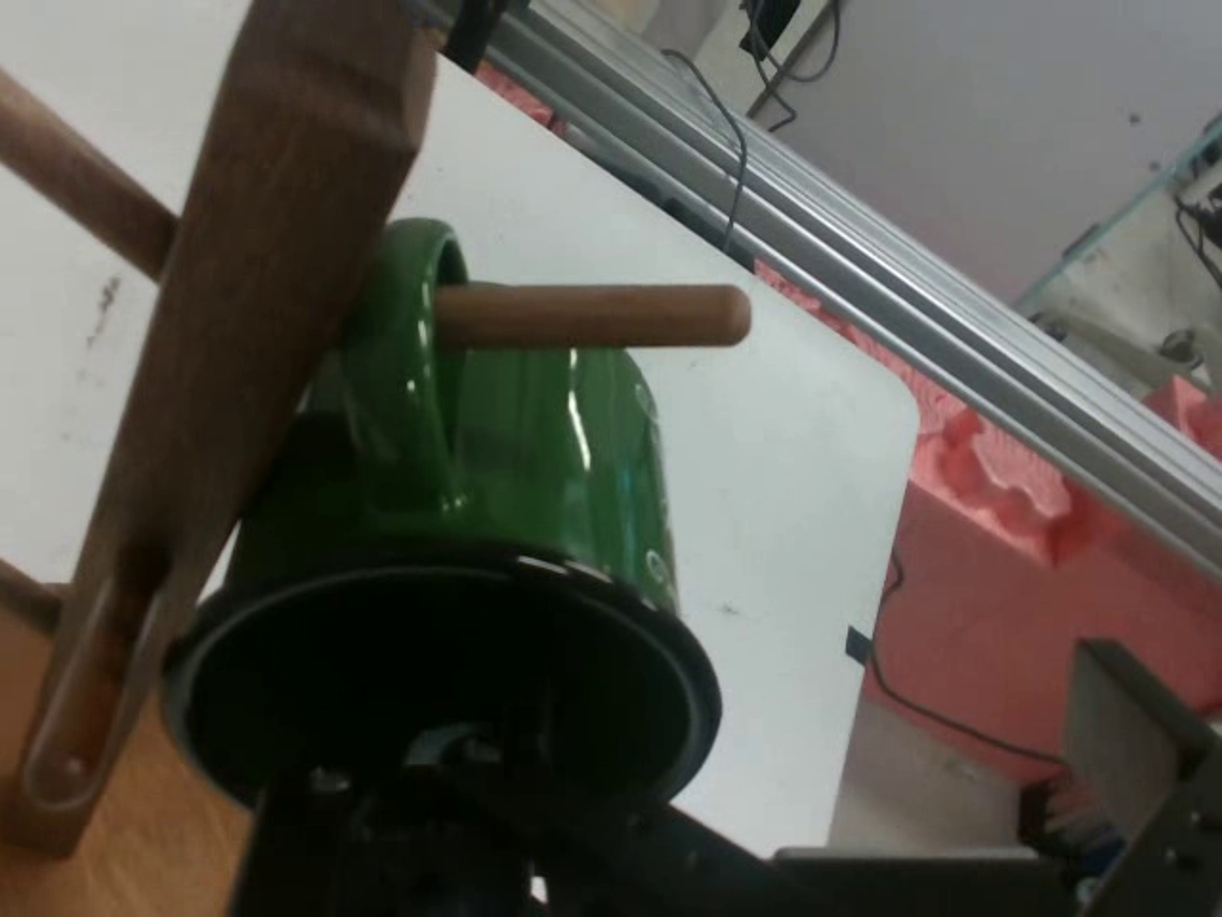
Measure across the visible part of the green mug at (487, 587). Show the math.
Real span ≈ 8.3 cm
Endpoints: (270, 475), (718, 706)
Span in pixels = √((718 - 270)² + (706 - 475)²) = 504 px
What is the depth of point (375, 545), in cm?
16.7
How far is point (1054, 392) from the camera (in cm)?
96.0
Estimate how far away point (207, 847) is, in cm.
38.2
